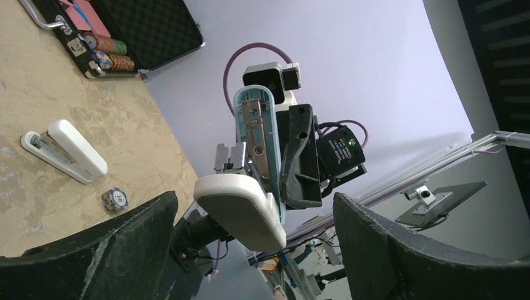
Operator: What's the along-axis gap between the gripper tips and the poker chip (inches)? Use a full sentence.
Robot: Along where the gripper points, the separation between its tips and the poker chip is 6.0 inches.
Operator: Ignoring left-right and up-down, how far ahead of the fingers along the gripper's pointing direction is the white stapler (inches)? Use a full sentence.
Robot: The along-axis distance from the fingertips to the white stapler works out to 6.5 inches.
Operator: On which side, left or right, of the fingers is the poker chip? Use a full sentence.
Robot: Relative to my fingers, the poker chip is on my left.
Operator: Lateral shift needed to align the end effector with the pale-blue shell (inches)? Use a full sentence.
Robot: Seen from the wrist camera, the pale-blue shell is offset from the fingertips by 0.4 inches left.
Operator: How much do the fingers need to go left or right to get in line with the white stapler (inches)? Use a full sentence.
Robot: For the fingers to line up with the white stapler, the hand should shift 10.8 inches left.
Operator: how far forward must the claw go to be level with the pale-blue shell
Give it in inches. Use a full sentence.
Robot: The axial distance from the jaws to the pale-blue shell is 2.4 inches.
